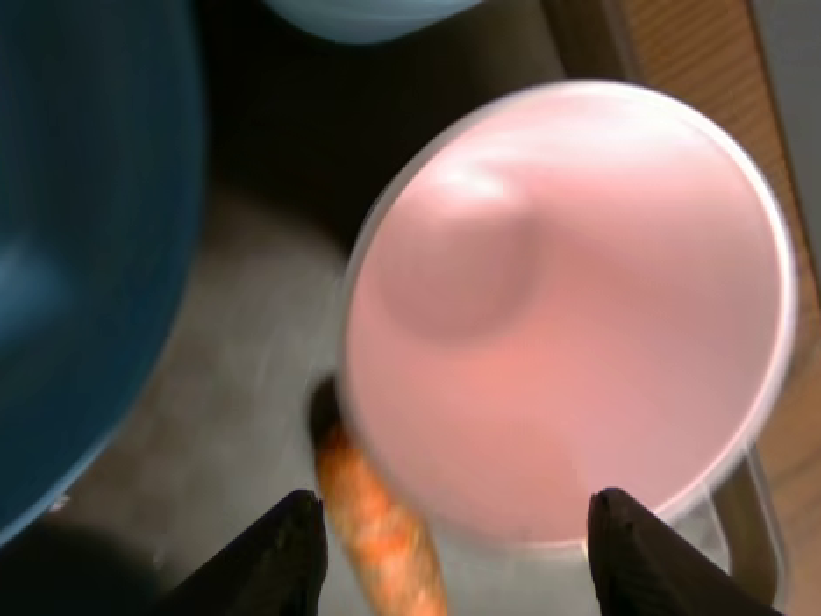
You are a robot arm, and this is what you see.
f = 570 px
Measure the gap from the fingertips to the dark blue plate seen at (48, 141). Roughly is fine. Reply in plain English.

Estimated at 127 mm.

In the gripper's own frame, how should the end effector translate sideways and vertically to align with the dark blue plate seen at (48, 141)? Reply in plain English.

It's 95 mm left and 51 mm up.

